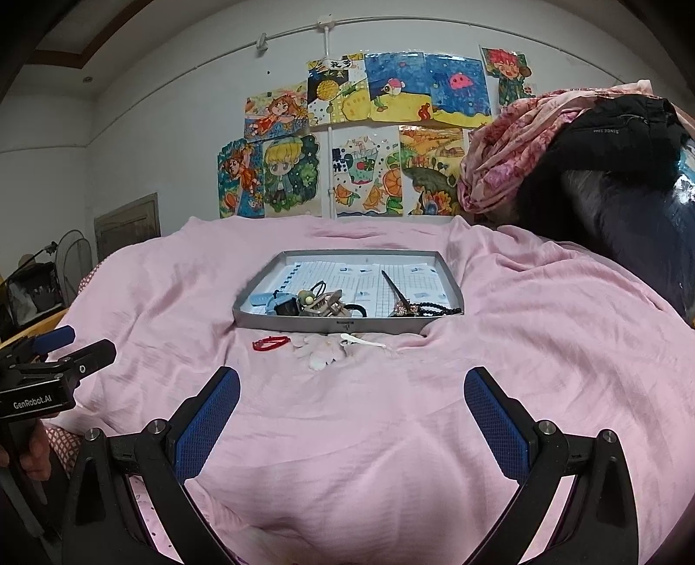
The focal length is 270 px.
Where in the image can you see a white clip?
[365, 340]

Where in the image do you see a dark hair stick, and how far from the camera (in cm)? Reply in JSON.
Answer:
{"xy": [392, 284], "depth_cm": 46.5}

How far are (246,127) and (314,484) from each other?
128.3 centimetres

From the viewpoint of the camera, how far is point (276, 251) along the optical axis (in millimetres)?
615

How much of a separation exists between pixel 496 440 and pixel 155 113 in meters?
1.910

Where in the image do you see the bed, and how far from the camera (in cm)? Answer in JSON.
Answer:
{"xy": [390, 434], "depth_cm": 18.1}

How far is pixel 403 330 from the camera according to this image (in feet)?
1.174

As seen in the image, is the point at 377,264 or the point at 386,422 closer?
the point at 386,422

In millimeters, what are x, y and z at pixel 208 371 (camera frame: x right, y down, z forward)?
(-163, 90, 269)

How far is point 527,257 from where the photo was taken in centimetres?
39.1

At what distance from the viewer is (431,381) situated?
0.745ft

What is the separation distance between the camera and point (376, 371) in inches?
9.66

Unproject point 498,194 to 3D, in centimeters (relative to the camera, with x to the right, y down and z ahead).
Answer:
(39.7, -26.4, 59.6)

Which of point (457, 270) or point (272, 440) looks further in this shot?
point (457, 270)

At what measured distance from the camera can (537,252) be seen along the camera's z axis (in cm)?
37.1

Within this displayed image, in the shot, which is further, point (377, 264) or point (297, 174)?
point (297, 174)

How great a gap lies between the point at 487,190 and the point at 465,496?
27.79 inches

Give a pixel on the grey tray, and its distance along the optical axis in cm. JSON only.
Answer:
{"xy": [260, 320], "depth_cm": 38.6}

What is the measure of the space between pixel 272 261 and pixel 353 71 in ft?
2.976

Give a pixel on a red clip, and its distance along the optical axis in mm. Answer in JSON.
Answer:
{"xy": [270, 342], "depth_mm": 353}

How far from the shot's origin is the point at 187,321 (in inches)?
13.16

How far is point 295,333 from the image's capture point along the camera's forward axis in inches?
15.12
